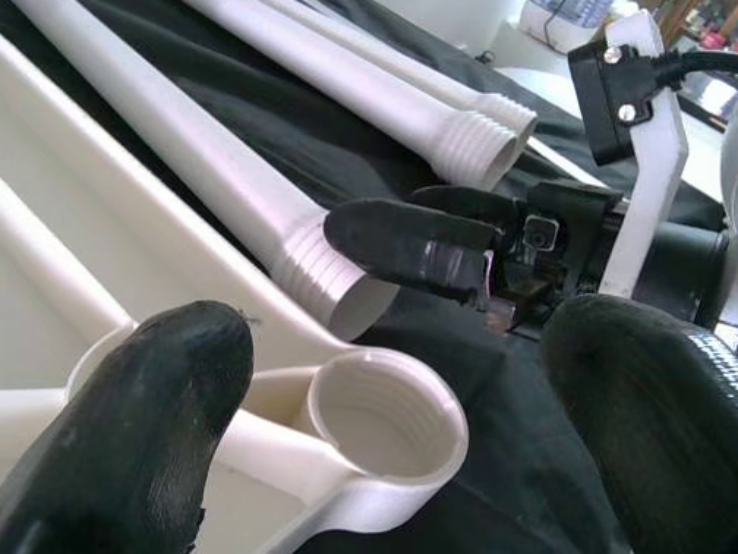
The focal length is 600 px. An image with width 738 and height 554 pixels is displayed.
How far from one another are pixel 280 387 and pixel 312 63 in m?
0.27

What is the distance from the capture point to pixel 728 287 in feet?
0.62

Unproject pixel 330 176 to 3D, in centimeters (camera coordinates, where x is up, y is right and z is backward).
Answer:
(5.9, -2.2, -34.5)

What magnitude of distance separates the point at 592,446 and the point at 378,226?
15.0 centimetres

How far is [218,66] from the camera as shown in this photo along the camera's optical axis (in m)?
0.39

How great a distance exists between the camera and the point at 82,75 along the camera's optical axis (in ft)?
1.10

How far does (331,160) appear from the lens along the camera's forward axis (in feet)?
1.18

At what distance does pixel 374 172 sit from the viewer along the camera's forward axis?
1.198 feet

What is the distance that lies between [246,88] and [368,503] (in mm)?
286

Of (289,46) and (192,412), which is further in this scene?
(289,46)

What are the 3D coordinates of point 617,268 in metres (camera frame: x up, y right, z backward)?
(0.003, 0.085, -0.204)

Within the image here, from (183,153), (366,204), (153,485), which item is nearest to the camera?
(153,485)

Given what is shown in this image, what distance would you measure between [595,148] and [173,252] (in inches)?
6.52

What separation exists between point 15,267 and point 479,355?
202mm

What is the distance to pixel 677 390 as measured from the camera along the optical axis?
7.0 centimetres

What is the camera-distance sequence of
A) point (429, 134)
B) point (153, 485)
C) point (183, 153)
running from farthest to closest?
point (429, 134) > point (183, 153) > point (153, 485)

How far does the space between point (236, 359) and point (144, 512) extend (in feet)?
0.11

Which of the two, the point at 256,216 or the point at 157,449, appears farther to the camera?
the point at 256,216

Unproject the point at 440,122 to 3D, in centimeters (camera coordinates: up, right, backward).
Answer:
(9.9, 4.5, -38.2)

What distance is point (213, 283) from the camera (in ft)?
0.77

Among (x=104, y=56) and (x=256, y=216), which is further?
(x=104, y=56)

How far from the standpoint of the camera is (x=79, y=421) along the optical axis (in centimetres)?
6.0

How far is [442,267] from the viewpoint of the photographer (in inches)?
8.59
